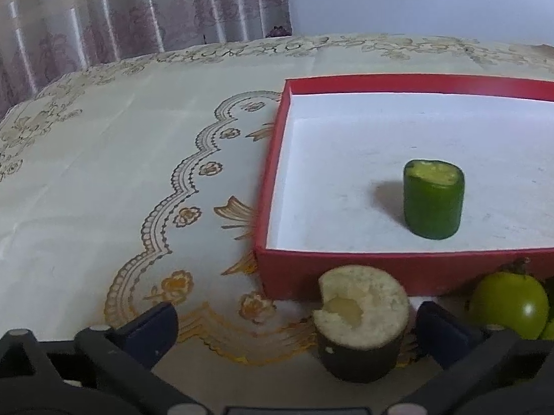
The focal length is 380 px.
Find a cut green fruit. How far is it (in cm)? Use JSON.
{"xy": [432, 185], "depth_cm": 16.9}
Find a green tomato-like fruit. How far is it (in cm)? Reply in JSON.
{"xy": [513, 301], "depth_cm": 12.4}
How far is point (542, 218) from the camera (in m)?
0.192
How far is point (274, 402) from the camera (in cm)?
13.2
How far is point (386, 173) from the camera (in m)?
0.235
